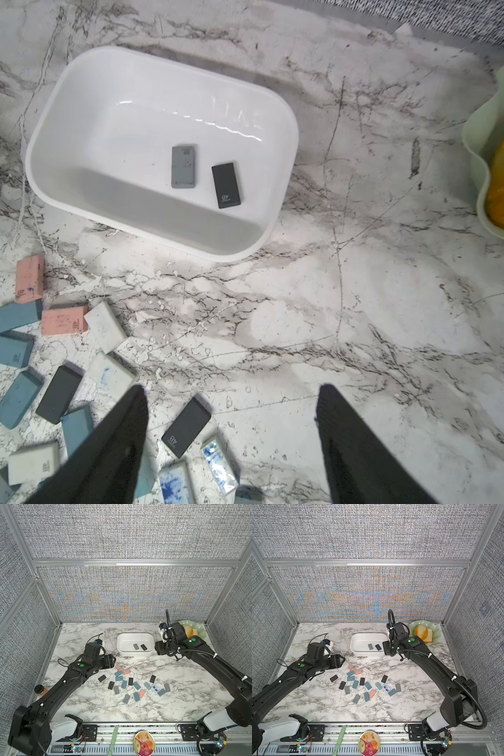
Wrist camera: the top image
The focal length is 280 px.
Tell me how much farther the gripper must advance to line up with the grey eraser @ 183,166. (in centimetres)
25.9 cm more.
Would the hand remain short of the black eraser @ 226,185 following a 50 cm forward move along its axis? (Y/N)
N
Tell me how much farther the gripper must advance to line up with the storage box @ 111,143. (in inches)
11.6 in forward.
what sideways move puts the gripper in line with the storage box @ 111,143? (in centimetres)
About 15.1 cm to the left, I think.
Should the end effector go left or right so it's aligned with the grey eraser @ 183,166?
I'm going with left.
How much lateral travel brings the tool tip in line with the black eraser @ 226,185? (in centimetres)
About 1.1 cm to the left, I think.
